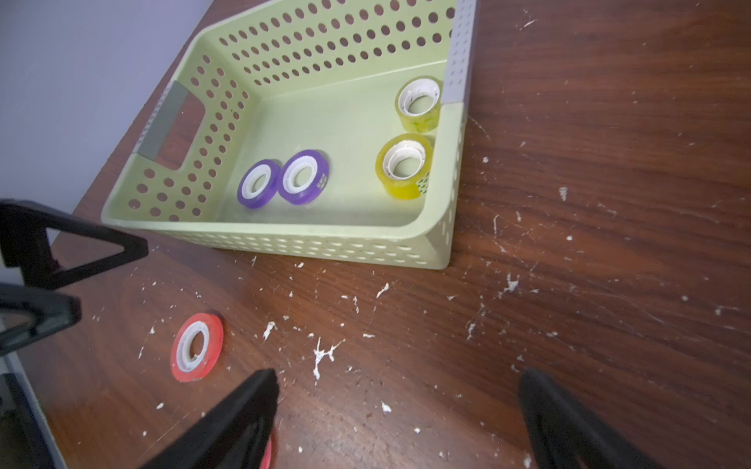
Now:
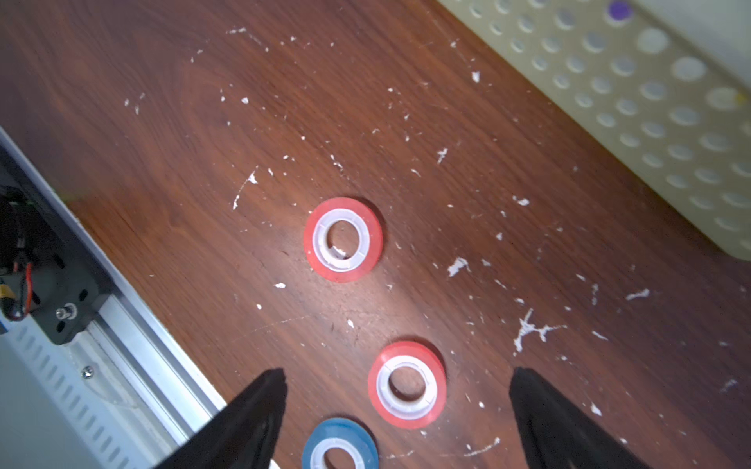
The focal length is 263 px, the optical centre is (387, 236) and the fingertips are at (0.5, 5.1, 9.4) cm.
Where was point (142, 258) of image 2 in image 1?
[77, 431]
